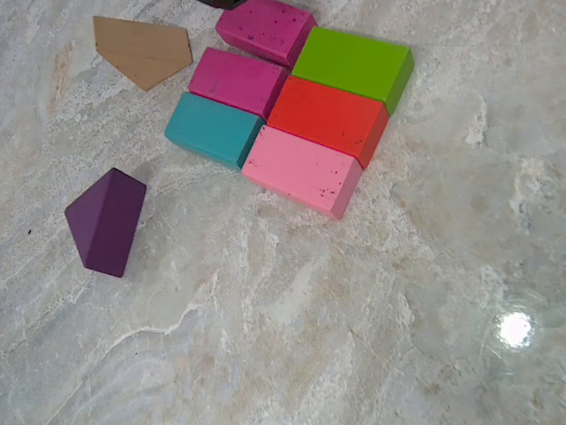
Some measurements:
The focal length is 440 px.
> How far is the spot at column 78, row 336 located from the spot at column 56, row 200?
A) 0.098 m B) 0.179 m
A)
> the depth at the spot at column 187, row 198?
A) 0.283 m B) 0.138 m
A)
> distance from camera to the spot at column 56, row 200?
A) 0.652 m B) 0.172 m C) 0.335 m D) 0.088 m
C)
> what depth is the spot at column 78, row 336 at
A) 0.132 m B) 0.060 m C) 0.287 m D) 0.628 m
C)
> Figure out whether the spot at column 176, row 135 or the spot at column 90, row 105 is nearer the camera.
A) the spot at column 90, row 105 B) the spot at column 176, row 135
B)
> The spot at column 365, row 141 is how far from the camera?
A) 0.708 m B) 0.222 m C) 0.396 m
B)
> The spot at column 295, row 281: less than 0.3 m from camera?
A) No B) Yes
B)
